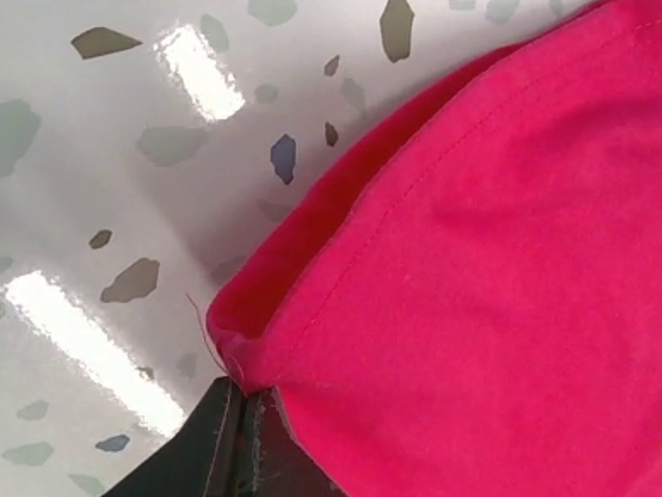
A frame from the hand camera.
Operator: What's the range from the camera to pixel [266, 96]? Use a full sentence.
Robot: The camera sees pixel [266, 96] at a depth of 20.8 cm.
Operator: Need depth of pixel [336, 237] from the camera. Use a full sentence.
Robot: The depth of pixel [336, 237] is 22.9 cm.
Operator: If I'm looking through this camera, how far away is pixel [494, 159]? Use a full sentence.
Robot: The estimated depth of pixel [494, 159] from the camera is 24.7 cm.
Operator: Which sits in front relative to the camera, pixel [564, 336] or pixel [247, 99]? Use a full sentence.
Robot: Between pixel [564, 336] and pixel [247, 99], the lens is nearest to pixel [247, 99].
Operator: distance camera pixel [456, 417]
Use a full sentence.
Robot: The camera is separated from pixel [456, 417] by 29.4 cm.
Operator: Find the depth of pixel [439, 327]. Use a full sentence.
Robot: The z-distance from the camera to pixel [439, 327] is 26.9 cm.
